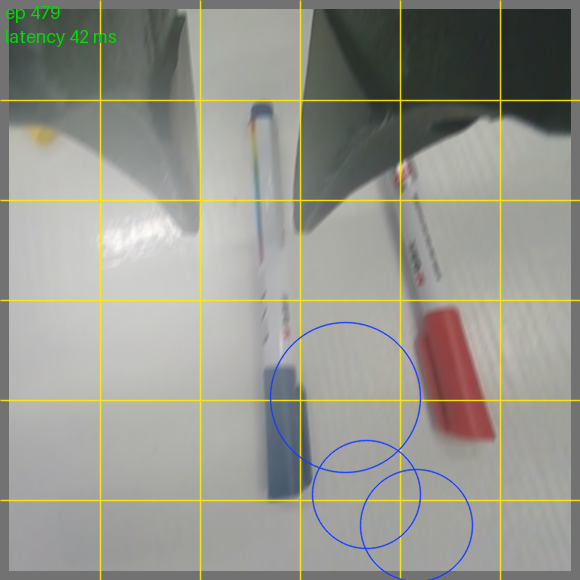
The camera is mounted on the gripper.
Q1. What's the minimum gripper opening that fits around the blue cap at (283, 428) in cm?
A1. 1.4 centimeters.

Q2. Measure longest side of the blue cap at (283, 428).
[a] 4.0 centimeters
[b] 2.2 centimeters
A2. [a] 4.0 centimeters

